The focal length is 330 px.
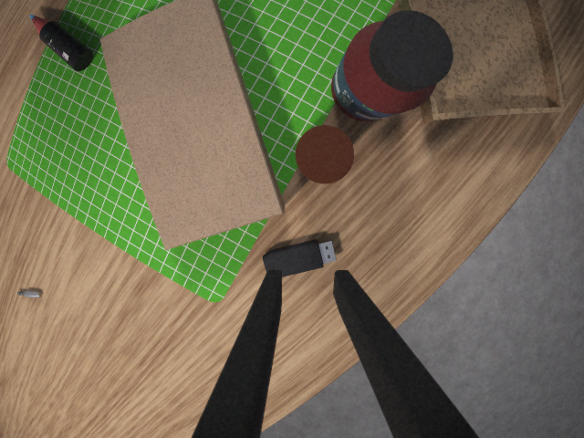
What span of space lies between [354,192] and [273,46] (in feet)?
0.356

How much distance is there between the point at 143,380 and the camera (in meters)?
0.247

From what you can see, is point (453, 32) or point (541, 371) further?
point (541, 371)

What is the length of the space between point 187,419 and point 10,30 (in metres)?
0.395

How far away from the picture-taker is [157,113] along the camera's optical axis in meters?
0.174

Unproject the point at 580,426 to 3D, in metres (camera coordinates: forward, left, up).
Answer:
(1.336, -2.069, -1.473)

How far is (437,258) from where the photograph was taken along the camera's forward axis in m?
0.218

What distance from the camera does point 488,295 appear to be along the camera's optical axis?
42.80 inches

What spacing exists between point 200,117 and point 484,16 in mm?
209

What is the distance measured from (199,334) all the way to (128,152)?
144mm

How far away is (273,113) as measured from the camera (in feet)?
0.648

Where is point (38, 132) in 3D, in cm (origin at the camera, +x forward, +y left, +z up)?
(20.0, 20.1, 6.9)

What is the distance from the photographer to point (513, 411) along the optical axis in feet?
4.088

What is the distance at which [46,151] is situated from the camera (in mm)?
203

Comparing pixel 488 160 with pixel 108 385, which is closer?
pixel 488 160

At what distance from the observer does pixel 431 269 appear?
22.0 centimetres
